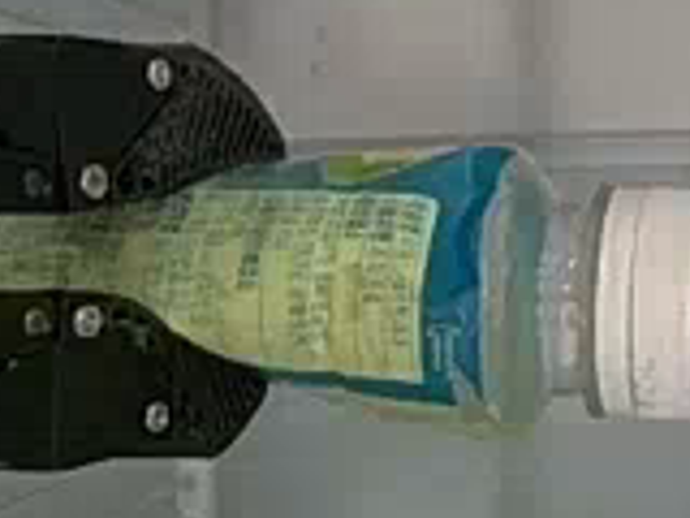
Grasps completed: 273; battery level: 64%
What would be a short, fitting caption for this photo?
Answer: Gripper holding a labelled container
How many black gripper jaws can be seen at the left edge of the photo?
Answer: Two
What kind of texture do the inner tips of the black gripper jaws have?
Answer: They have a ridged texture made of closely spaced slanting lines.
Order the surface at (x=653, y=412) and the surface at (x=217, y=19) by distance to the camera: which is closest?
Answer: the surface at (x=653, y=412)
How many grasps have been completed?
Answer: 273 grasps
